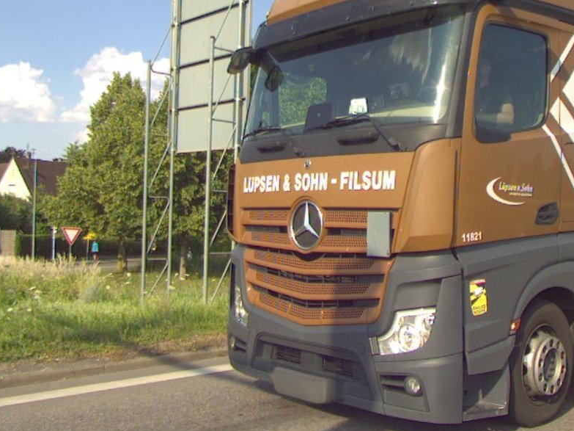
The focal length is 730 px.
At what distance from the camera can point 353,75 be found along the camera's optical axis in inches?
282

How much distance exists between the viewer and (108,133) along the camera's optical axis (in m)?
33.9

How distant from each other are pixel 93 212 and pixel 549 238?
29.7 m

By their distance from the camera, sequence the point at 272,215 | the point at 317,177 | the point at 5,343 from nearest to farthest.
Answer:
the point at 317,177, the point at 272,215, the point at 5,343

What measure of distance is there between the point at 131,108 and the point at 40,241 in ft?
95.0

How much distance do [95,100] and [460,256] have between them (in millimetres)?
37976

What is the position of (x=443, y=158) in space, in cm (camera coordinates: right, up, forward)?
(101, 35, 469)

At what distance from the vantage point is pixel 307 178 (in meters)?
5.47

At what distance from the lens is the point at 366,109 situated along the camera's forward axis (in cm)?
526

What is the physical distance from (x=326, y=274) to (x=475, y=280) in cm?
108

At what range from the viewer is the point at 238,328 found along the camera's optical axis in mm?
6141

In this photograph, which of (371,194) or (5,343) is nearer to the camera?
(371,194)

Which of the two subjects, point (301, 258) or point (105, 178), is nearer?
point (301, 258)

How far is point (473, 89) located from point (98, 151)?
30.4 m

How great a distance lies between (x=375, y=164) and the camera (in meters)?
4.99

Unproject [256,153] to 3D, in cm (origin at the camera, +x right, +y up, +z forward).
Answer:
(-25, 48, 599)

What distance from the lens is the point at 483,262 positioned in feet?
15.9

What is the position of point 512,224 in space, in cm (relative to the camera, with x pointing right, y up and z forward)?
(156, -6, 506)

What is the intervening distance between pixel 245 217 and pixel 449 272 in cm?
200

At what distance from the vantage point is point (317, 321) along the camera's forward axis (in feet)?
17.5

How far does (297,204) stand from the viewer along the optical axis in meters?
5.57

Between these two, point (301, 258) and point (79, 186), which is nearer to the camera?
point (301, 258)

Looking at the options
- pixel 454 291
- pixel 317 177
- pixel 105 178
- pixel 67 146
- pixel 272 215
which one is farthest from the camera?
pixel 67 146
